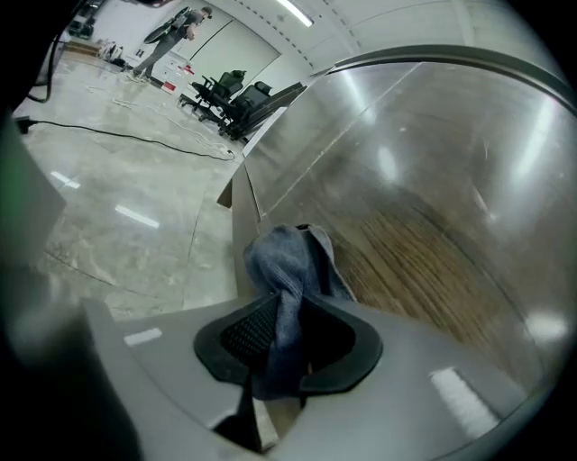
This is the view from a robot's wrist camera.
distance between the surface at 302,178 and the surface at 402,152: 12 cm
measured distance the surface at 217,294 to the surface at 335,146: 38 cm
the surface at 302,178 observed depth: 18 cm
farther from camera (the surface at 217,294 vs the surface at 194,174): the surface at 194,174
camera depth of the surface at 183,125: 84 cm
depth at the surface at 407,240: 7 cm
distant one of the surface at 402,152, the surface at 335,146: the surface at 335,146
